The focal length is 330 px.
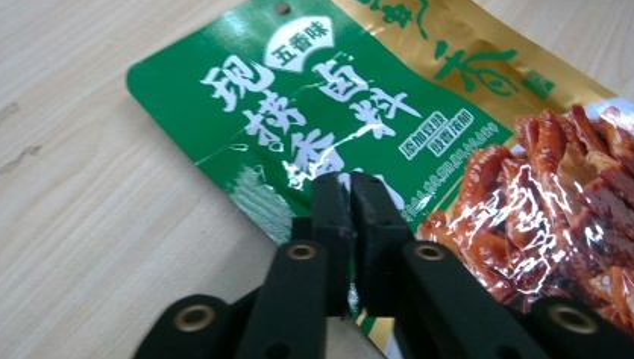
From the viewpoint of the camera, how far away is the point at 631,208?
128 millimetres

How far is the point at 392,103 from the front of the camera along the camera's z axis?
14.5 cm

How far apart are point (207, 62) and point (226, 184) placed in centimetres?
5.9

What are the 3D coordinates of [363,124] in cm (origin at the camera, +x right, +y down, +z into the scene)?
(2.0, -2.3, 14.0)

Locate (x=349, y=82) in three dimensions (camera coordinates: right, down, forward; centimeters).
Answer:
(1.5, -4.4, 15.1)

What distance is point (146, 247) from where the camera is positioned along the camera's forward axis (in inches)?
5.17

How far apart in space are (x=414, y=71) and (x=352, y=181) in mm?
84

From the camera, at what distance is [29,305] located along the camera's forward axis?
12.2 centimetres

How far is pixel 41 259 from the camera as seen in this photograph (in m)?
0.128

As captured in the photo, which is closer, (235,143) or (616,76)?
(235,143)

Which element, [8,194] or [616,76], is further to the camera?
[616,76]

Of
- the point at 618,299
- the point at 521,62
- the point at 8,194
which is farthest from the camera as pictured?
the point at 521,62

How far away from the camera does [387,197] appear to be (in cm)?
8.7

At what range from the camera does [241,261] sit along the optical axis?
13.1 cm

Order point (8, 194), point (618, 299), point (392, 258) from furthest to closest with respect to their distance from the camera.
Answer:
point (8, 194) > point (618, 299) > point (392, 258)

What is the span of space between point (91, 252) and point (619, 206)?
20.8 cm

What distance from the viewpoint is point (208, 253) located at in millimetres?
131

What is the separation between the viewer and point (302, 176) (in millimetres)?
133

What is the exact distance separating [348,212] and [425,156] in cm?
6.6

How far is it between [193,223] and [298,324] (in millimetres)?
97

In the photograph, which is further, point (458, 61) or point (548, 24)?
point (548, 24)

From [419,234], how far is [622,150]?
100 millimetres

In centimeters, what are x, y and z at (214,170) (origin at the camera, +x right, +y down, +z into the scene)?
(-4.2, -0.4, 13.6)
